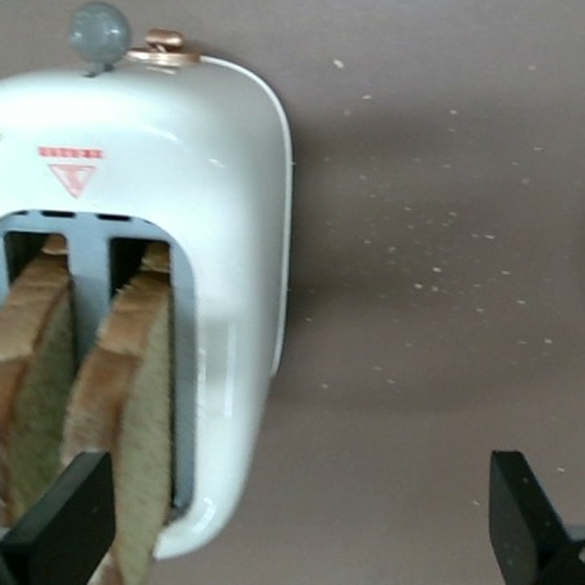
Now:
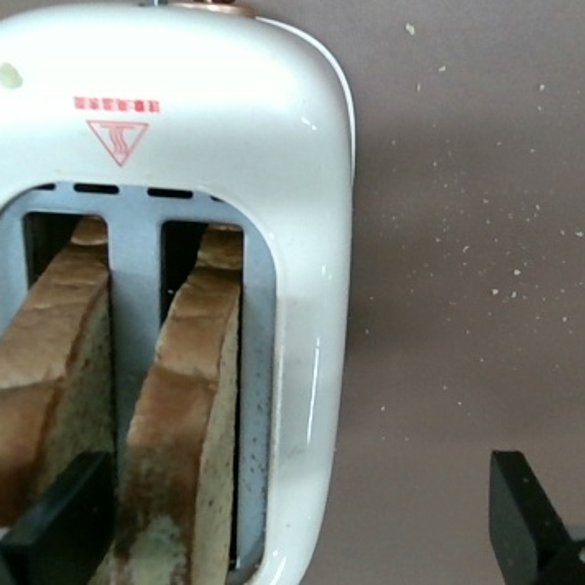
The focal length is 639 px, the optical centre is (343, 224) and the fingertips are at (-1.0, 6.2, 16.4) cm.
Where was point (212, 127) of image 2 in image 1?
[143, 169]
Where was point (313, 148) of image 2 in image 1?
[221, 184]
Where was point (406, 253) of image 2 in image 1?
[340, 253]
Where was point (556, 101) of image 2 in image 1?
[466, 123]
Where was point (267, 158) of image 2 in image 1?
[185, 192]
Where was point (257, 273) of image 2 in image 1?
[181, 277]
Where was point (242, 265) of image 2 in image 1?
[171, 271]
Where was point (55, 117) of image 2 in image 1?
[24, 162]
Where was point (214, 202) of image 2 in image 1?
[147, 225]
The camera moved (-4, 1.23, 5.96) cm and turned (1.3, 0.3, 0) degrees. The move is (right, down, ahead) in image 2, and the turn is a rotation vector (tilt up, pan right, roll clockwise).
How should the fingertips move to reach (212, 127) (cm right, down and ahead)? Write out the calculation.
In image 1: (143, 169)
Lens distortion: small
Without the rotation = (143, 169) rotated by (-1.3, -0.3, 0) degrees = (140, 184)
Disparity in x = 140 - 212 = -72 px
Pixels from centre = 140 - 343 = -203 px
Depth = (focal length * move right - pixels from centre * move ahead) / disparity = (639 * (-4) - (-203) * 5.96) / (-72) = (-2556 - (-1209.88)) / (-72) = -1346.12 / (-72) = 18.7 cm
Right of the camera = (x - centre x) * depth / focal length = (212 - 343) * 18.7 / 639 = -3.8 cm
Down from the camera = (y - centre y) * depth / focal length = (127 - 224) * 18.7 / 639 = -2.8 cm
Offset = (right, down, depth) - fingertips = (-3.8, -2.8, 18.7) - (-1.0, 6.2, 16.4) = (-2.8, -9.0, 2.3) cm
Between the fingers? no
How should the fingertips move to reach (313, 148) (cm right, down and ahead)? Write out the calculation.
In image 1: (221, 184)
Lens distortion: small
Without the rotation = (221, 184) rotated by (-1.3, -0.3, 0) degrees = (218, 199)
Disparity in x = 218 - 313 = -95 px
Pixels from centre = 218 - 343 = -125 px
Depth = (focal length * move right - pixels from centre * move ahead) / disparity = (639 * (-4) - (-125) * 5.96) / (-95) = (-2556 - (-745)) / (-95) = -1811 / (-95) = 19.1 cm
Right of the camera = (x - centre x) * depth / focal length = (313 - 343) * 19.1 / 639 = -0.9 cm
Down from the camera = (y - centre y) * depth / focal length = (148 - 224) * 19.1 / 639 = -2.3 cm
Offset = (right, down, depth) - fingertips = (-0.9, -2.3, 19.1) - (-1.0, 6.2, 16.4) = (0.1, -8.5, 2.7) cm
Between the fingers? no
